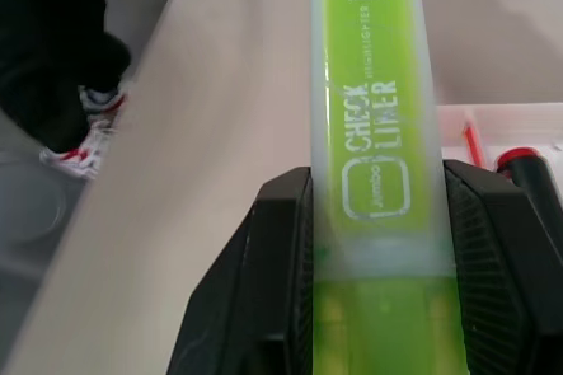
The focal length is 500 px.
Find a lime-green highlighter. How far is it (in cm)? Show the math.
Location: (370, 223)
Opposite edges: (314, 193), (446, 193)
Apparent size = 446 - 314 = 132 px
Actual size ≈ 2.4 cm
Depth = focal length · actual size / apparent size = 500 · 2.4 / 132 = 9.1 cm
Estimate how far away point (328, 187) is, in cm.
9.1
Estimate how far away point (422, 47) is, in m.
0.105
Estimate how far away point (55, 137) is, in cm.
91.5
